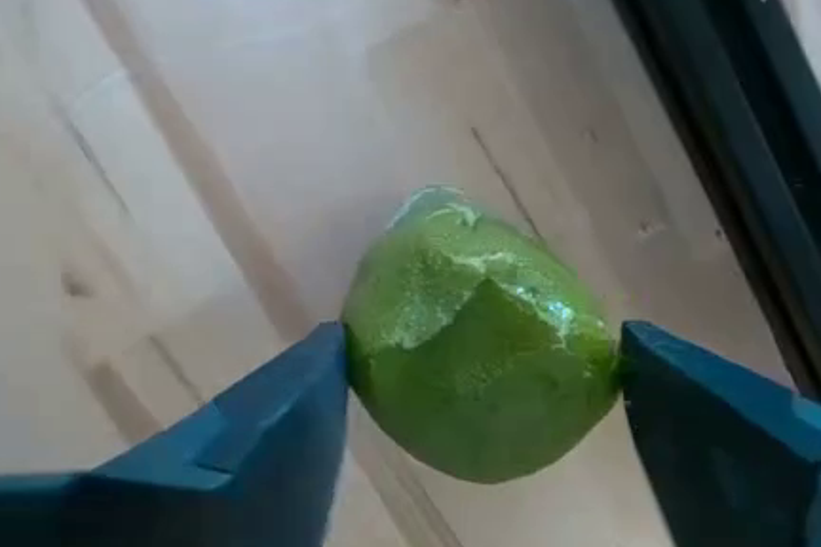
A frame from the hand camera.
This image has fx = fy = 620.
the dark frame rail at [768, 149] left-right relation to gripper - right
Euclidean distance to the green fruit at [477, 346] from fingertips - 16 mm
the dark frame rail at [768, 149] along-axis offset from the fingertips - 16 mm
